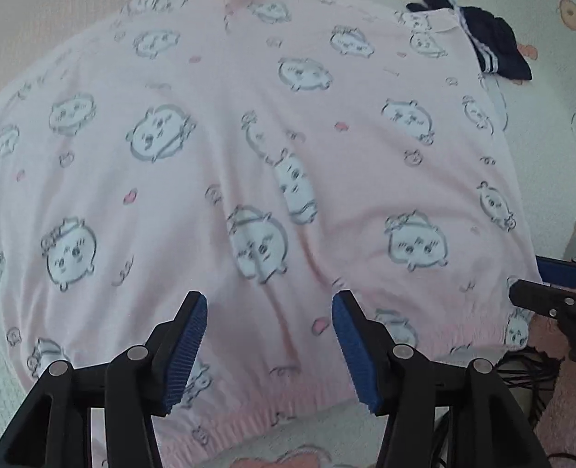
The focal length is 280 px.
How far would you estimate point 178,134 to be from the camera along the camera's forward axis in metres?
0.173

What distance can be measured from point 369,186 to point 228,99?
0.117 m

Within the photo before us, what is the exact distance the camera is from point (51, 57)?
18.9 cm

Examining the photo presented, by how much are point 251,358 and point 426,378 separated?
94 millimetres

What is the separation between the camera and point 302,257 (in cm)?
15.7

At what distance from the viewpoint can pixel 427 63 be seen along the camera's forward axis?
24.3cm

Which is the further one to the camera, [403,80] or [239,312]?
[403,80]

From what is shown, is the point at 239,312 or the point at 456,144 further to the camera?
the point at 456,144

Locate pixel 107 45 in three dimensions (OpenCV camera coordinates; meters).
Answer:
(-0.179, -0.191, 0.199)

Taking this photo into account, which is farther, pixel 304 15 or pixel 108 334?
pixel 304 15

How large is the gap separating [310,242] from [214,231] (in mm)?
54

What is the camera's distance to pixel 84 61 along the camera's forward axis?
7.52 inches

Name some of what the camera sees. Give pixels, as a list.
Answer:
- elastic hem [273, 419]

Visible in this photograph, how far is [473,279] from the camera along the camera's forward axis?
167 mm

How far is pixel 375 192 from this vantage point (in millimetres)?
177

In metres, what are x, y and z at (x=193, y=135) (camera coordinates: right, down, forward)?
(-0.062, -0.065, 0.173)

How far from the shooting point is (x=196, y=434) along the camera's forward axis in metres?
0.120

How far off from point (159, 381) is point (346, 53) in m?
0.278
